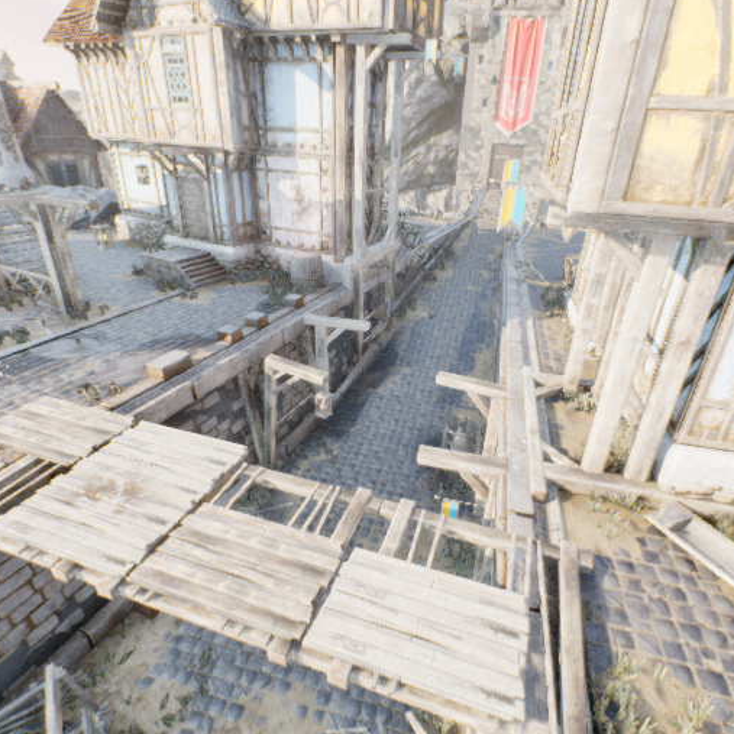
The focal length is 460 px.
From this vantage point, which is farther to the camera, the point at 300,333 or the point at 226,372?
the point at 300,333

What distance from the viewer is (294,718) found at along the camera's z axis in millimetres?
7085

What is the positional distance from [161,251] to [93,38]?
749 centimetres

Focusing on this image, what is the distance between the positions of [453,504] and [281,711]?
13.4 feet

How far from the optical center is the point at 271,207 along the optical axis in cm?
1553

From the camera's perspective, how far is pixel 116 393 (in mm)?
8914

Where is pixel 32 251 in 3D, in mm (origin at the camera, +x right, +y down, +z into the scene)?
(-12759, -4438, 18278)

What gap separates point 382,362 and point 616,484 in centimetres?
1081

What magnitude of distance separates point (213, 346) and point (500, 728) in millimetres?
8874

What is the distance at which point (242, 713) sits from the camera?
7158 millimetres

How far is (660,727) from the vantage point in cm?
409

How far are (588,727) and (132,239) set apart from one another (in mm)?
22080

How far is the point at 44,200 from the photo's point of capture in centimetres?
1109

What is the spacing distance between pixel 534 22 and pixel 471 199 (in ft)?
60.0

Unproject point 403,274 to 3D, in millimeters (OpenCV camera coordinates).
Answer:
(1595, -4002, 19918)

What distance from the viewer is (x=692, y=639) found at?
189 inches

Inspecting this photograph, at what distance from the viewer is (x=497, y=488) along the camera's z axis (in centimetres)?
722

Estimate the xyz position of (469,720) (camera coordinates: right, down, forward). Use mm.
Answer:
(906, 3088, 4040)

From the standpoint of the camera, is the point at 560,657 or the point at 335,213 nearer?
the point at 560,657

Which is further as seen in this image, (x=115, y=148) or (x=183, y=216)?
(x=115, y=148)

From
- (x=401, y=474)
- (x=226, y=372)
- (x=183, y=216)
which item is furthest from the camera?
(x=183, y=216)

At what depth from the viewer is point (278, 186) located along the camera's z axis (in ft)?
49.5

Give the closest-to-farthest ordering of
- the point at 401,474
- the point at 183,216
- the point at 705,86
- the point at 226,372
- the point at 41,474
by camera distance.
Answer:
the point at 705,86, the point at 41,474, the point at 226,372, the point at 401,474, the point at 183,216
